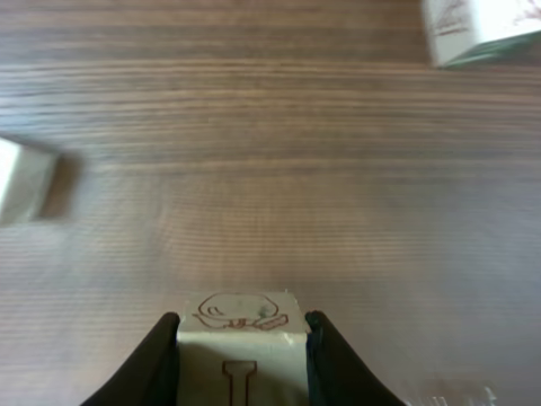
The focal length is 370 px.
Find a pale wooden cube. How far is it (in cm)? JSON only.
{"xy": [242, 331], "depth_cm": 8.2}
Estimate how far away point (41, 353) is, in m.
0.16
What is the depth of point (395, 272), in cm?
16.0
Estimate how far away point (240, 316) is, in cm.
8.7
